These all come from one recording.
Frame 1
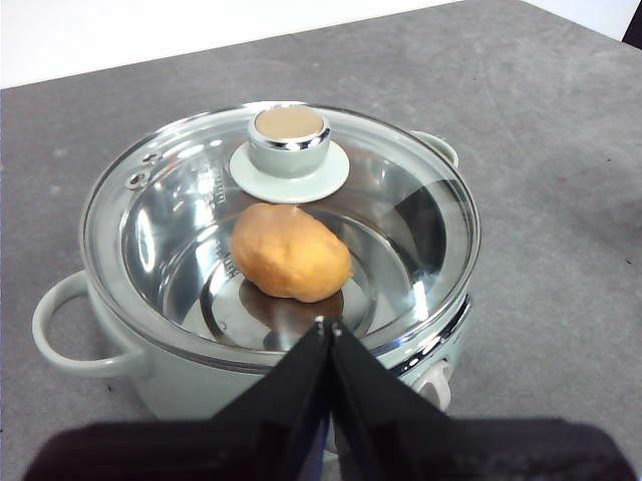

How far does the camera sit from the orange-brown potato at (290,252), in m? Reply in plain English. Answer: Approximately 0.305 m.
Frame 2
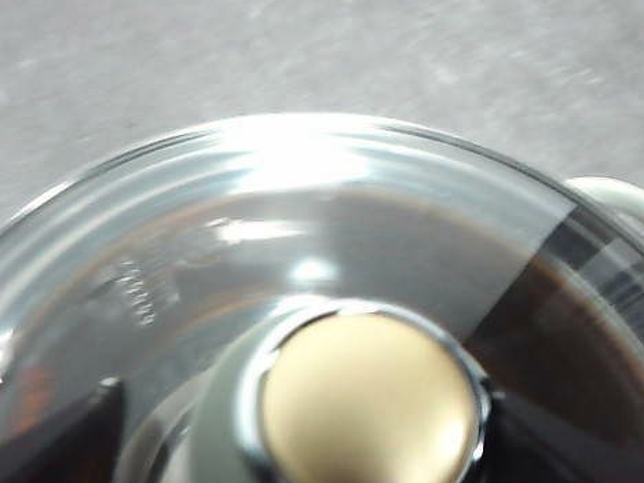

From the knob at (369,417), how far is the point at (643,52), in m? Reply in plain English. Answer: Best guess: 0.438 m.
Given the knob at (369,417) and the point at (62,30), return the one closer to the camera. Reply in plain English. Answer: The knob at (369,417) is nearer.
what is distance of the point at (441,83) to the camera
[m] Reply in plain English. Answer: Roughly 0.430 m.
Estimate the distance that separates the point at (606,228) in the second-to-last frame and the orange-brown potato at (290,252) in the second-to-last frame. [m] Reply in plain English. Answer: That's roughly 0.374 m.
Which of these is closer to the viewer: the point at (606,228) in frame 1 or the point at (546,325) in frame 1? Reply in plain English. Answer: The point at (546,325) in frame 1.
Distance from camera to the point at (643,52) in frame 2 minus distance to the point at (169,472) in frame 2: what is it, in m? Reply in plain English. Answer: Estimated 0.305 m.
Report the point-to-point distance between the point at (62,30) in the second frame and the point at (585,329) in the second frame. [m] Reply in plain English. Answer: 0.392 m or so.
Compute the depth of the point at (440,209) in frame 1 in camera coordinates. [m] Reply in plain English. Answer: Looks like 0.318 m.
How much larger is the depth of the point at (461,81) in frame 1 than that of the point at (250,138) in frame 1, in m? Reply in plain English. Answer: Roughly 0.470 m.
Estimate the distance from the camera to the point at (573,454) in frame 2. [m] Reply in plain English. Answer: Its depth is about 0.094 m.
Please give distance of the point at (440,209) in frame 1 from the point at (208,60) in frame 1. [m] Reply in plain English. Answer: Looks like 0.560 m.
